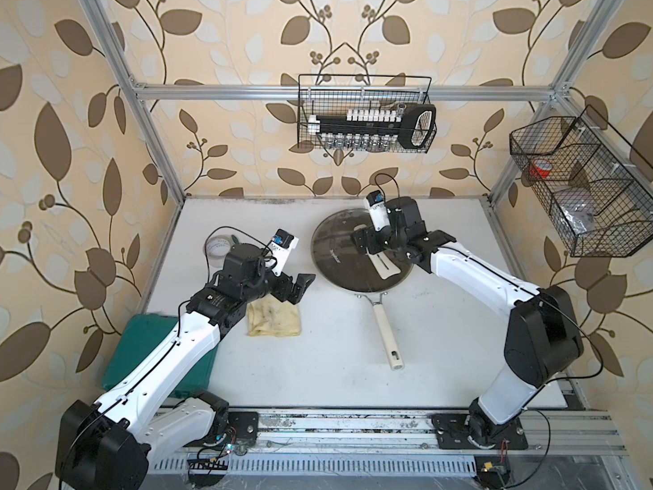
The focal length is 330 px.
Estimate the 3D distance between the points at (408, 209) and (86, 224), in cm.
74.4
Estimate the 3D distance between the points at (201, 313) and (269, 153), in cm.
70.0
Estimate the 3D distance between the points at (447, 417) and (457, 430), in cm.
3.2
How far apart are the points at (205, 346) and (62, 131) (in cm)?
57.8
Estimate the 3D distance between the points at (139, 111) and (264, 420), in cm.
91.2
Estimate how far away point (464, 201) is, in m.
1.219
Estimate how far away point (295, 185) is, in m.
1.229
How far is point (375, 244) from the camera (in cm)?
79.9
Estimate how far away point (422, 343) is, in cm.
90.7
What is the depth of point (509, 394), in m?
0.572
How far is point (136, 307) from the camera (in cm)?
99.6
